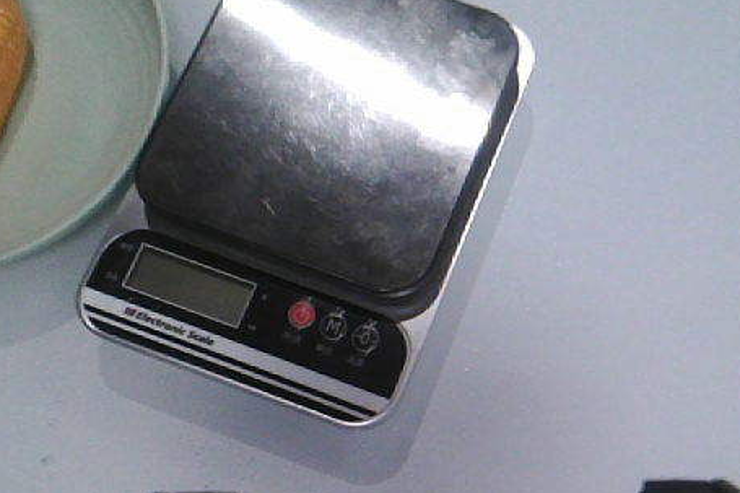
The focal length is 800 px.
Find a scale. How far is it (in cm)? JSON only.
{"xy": [319, 155], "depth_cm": 34.6}
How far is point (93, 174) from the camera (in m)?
0.374
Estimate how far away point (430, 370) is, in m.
0.357
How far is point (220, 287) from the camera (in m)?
0.343
